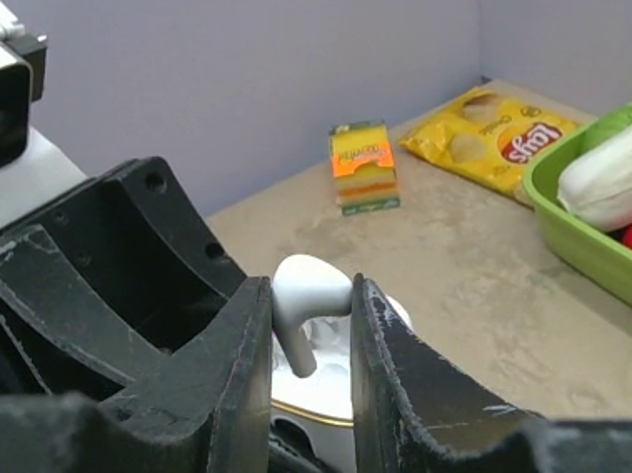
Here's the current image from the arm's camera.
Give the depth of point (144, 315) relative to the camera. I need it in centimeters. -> 23.2 centimeters
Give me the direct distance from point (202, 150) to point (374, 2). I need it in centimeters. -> 29.8 centimeters
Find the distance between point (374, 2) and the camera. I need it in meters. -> 0.848 meters
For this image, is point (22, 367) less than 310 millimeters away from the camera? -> Yes
